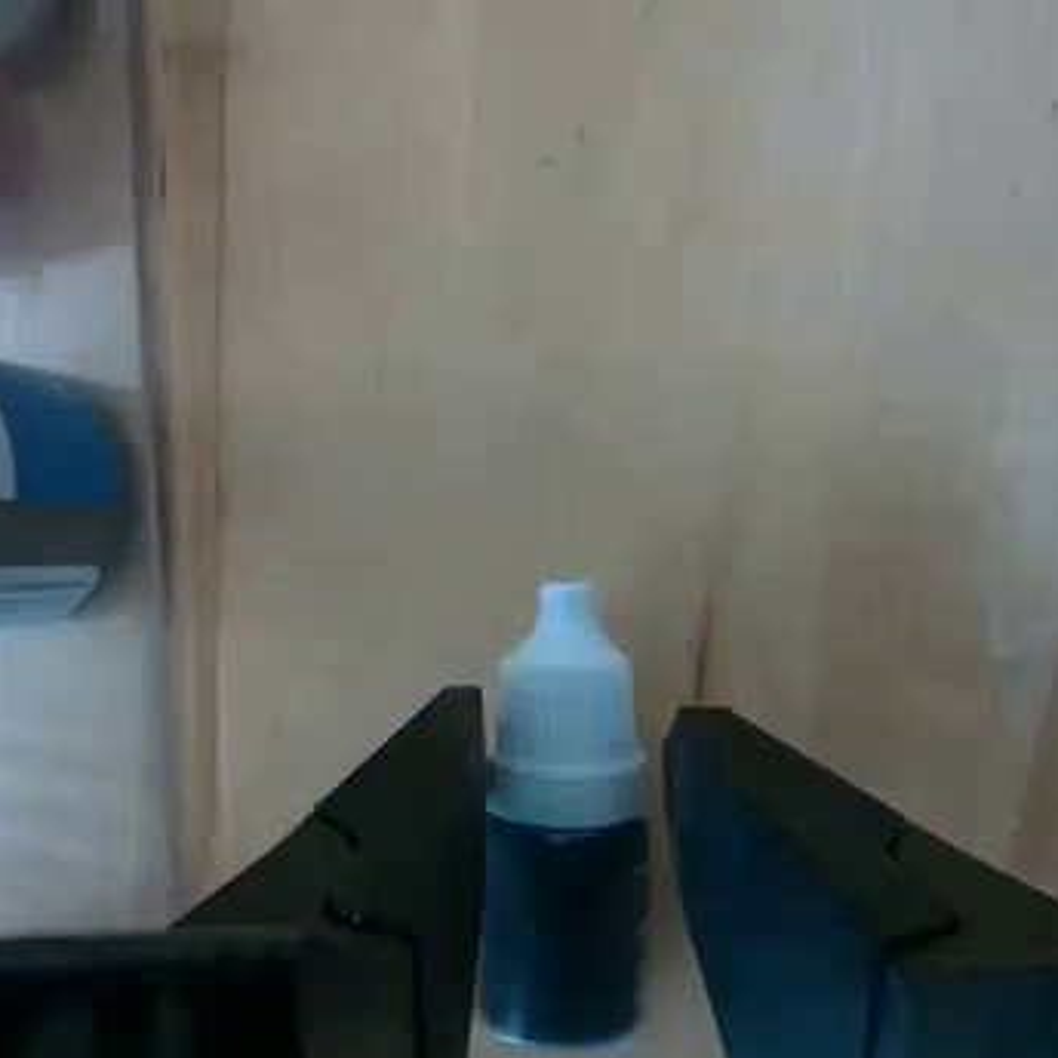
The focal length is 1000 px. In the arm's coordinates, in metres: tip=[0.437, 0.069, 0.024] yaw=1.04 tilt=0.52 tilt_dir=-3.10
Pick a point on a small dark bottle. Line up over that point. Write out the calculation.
Small dark bottle: at (558, 831)
Spot straight below the gripper: (586, 737)
Offset right in the picture ≈ -0.001 m
Offset up in the picture ≈ -0.009 m
Picture right, in the arm's axes = (cos(yaw), sin(yaw)) = (cos(1.04), sin(1.04)) = (0.506, 0.862)
Picture up, in the arm's axes = (-sin(yaw), cos(yaw)) = (-0.862, 0.506)
Move = offset right × picture right + offset up × picture up = -0.001 × (0.506, 0.862) + (-0.009) × (-0.862, 0.506) = (0.007, -0.005) m
Goal = tip + move = (0.437, 0.069) + (0.007, -0.005) = (0.444, 0.064) m
Length of the move = √(0.007² + (-0.005)²) = 0.009 m
Lined up already (within 0.02 m)? 0.009 < 0.02, so yes
